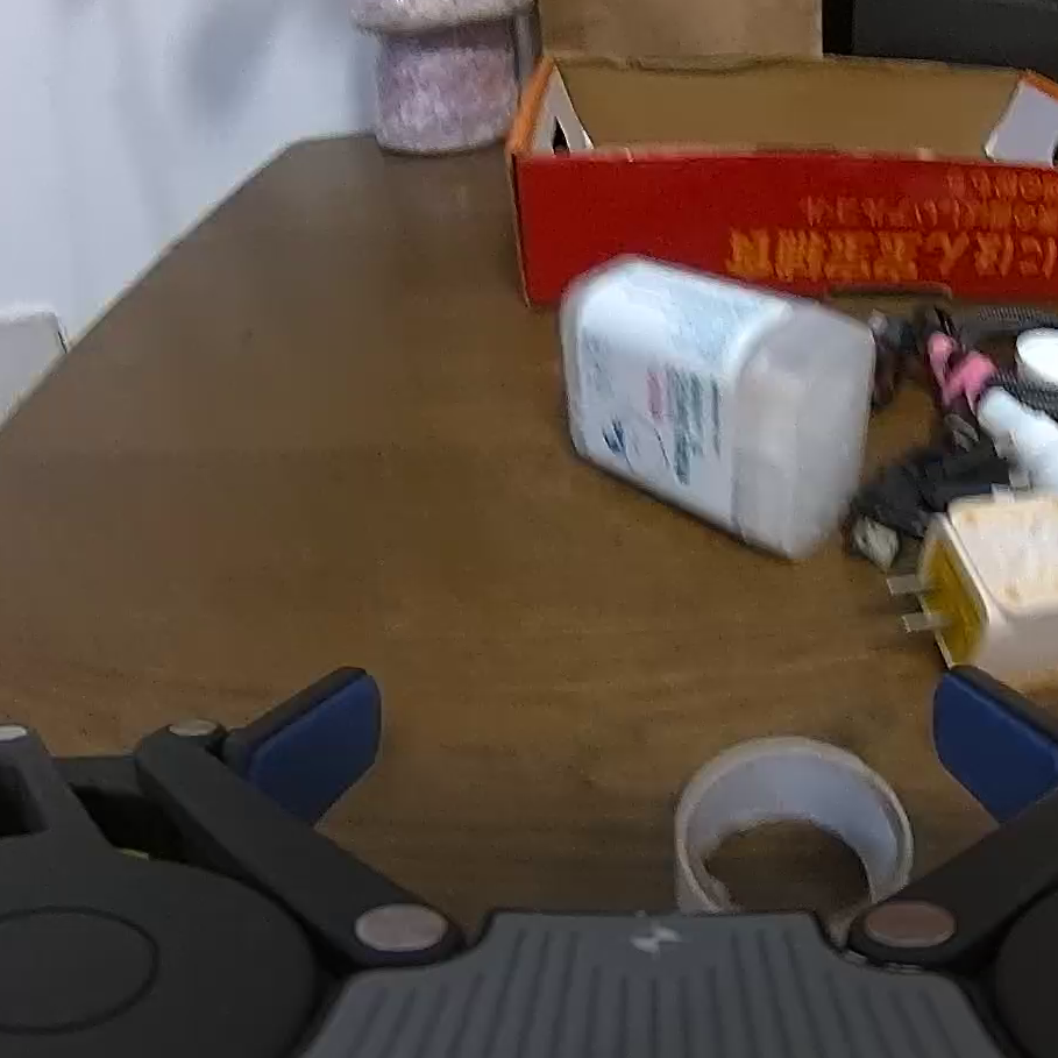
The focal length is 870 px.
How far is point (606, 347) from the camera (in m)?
0.240
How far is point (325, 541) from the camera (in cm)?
25.4
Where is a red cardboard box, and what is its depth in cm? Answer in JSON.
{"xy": [851, 226], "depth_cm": 35.5}
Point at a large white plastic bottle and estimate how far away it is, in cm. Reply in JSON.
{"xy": [711, 406], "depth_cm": 22.7}
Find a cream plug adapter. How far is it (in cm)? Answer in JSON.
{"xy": [1025, 593], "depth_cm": 18.9}
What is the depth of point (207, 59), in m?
0.629
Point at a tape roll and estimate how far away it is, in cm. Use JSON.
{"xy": [793, 825], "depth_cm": 17.7}
